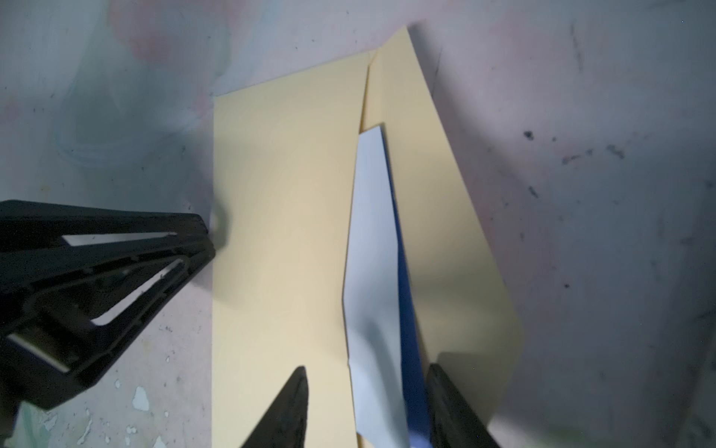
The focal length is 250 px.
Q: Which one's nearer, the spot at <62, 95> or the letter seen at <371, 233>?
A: Should be the letter seen at <371, 233>.
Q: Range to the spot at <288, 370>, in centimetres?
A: That's 13.5 centimetres.
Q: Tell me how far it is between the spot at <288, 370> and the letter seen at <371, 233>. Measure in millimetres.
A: 85 millimetres
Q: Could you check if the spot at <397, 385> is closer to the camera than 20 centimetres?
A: yes
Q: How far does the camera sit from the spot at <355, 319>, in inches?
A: Roughly 4.5 inches.
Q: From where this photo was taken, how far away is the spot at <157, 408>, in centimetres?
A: Close to 18.1 centimetres.
